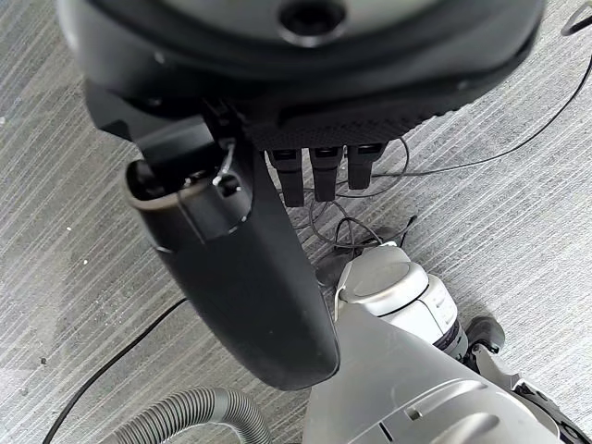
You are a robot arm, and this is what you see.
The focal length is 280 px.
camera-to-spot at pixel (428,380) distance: 5.0 inches
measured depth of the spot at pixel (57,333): 29.8 inches
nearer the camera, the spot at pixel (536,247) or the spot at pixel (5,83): The spot at pixel (536,247)
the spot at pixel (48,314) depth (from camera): 29.9 inches
